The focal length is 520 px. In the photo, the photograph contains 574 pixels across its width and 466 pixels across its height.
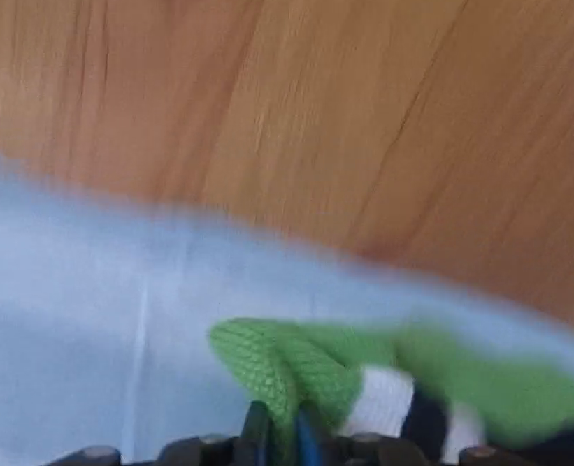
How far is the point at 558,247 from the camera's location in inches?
10.37

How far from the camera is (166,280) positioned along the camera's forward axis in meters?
0.215

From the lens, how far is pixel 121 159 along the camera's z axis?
0.237 metres

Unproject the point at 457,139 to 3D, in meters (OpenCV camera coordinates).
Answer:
(0.079, -0.045, 0.232)

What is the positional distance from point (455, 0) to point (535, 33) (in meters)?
0.040

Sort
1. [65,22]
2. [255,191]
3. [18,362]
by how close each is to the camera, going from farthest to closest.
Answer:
[255,191] > [65,22] > [18,362]

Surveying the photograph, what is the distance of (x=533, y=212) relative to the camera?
0.826ft

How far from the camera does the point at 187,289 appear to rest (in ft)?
0.708

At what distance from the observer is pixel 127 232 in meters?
0.229

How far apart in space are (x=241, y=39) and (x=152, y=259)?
0.335ft

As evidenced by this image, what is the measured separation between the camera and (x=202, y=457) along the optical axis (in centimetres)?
9.1

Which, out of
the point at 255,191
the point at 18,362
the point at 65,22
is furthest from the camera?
the point at 255,191

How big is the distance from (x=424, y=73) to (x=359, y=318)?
11.6cm

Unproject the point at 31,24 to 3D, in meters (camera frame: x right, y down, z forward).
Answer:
(-0.113, -0.096, 0.199)

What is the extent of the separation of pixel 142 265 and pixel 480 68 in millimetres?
170

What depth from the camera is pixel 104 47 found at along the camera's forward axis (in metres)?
0.208

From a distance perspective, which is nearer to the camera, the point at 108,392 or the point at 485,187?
the point at 108,392

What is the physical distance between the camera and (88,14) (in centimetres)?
19.9

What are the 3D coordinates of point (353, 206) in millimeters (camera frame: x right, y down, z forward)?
(32, -13, 253)

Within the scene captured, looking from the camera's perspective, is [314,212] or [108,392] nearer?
[108,392]

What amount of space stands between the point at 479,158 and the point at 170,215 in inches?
5.99

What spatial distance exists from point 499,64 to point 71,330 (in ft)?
0.681
